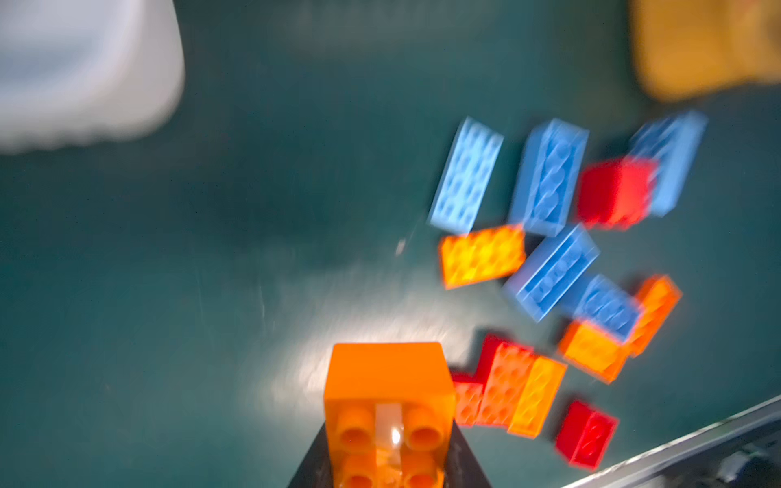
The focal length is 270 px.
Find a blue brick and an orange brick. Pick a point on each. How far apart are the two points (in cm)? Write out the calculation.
Blue brick: at (562, 256), depth: about 20.8 cm
Orange brick: at (486, 255), depth: about 20.5 cm
Difference across the image: about 5.9 cm
Depth difference = 20.8 - 20.5 = 0.3 cm
Straight-line distance = sqrt(difference across the image^2 + depth difference^2) = sqrt(5.9^2 + 0.3^2) = 5.9 cm
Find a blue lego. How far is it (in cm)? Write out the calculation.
Location: (554, 148)
Edge pixels: (519, 169), (575, 184)
Apparent size = sqrt((575 - 519)^2 + (184 - 169)^2) = 58 px
Actual size: about 4.0 cm
Depth = focal length * actual size / apparent size = 270 * 4.0 / 58 = 18.6 cm
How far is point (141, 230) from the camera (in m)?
0.164
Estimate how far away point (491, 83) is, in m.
0.196
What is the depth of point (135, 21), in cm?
10.0
